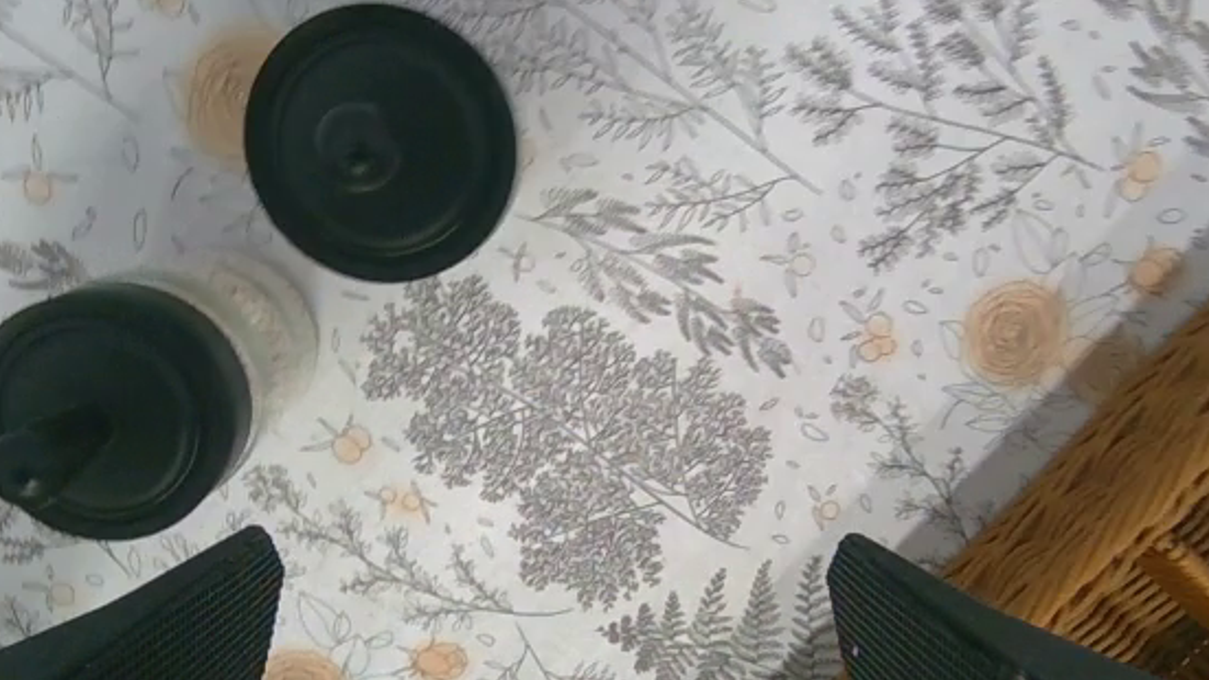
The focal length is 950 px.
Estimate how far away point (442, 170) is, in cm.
21.0
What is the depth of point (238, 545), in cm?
13.1
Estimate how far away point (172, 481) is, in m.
0.23
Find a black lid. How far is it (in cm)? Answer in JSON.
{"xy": [382, 119], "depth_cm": 20.5}
